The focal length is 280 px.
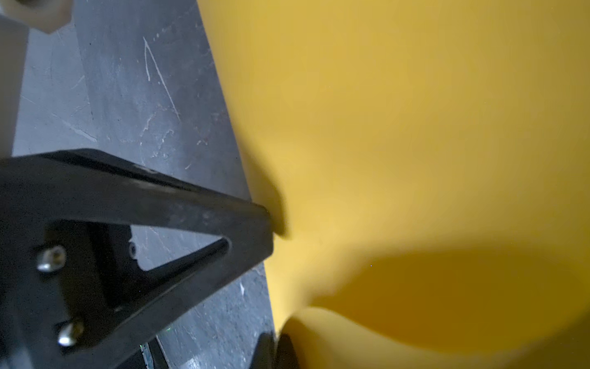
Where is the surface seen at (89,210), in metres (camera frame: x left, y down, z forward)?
(0.056, 0.007, 0.072)

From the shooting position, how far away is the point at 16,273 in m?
0.07

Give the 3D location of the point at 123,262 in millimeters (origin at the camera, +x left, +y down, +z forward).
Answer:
(66, 28, 102)

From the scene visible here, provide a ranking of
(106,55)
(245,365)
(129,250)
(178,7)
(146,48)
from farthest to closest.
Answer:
(106,55)
(146,48)
(245,365)
(178,7)
(129,250)

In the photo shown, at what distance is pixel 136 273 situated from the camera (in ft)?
0.35

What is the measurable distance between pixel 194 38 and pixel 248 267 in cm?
9.6

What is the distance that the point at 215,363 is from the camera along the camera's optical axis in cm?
18.9

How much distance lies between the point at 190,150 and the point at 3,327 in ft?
0.33

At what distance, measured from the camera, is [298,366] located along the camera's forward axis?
0.249 feet

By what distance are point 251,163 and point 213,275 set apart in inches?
1.54

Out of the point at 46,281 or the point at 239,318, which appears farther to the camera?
the point at 239,318

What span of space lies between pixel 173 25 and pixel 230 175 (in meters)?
0.08

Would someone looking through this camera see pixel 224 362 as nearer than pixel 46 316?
No

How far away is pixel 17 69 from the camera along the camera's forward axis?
9.1 cm

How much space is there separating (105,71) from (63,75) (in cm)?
27.3

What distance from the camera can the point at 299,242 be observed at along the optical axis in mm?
91

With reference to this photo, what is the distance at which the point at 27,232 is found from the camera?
0.07 meters

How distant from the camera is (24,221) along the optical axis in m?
0.07

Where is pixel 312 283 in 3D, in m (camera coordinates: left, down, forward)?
(-0.005, 0.030, 0.091)

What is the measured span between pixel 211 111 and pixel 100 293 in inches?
3.09

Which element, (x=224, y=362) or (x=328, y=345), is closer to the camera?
(x=328, y=345)

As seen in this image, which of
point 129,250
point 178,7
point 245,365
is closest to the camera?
point 129,250

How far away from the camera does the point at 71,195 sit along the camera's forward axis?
0.07 m
